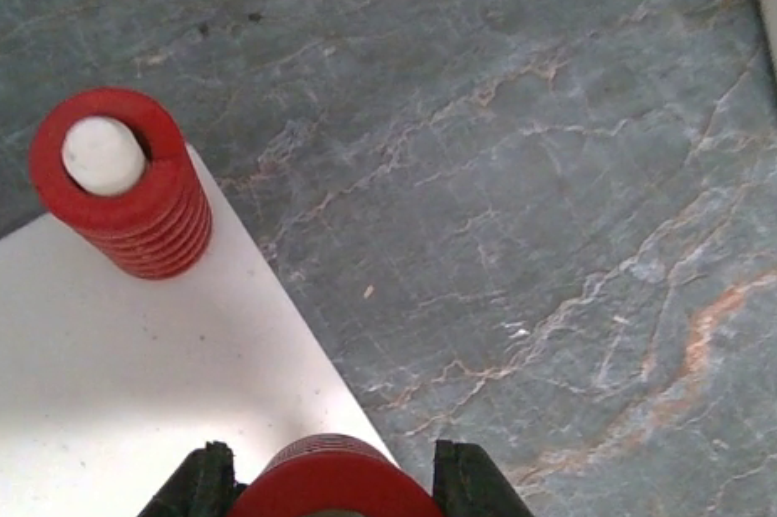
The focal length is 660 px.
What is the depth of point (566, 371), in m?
0.189
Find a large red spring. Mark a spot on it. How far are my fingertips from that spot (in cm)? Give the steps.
Where the fingertips would meet: at (348, 510), depth ≈ 9.5 cm
Large red spring: at (153, 227), depth ≈ 13.0 cm
Forward = object depth − fingertip depth = 13.0 − 9.5 = 3.5 cm
Right of the fingertips ≈ -3.9 cm
Down from the fingertips ≈ -4.4 cm
Distance = √(forward² + right² + down²) = √(3.5² + (-3.9)² + (-4.4)²) = 6.8 cm
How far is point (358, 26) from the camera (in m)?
0.208
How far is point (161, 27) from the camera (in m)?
0.204
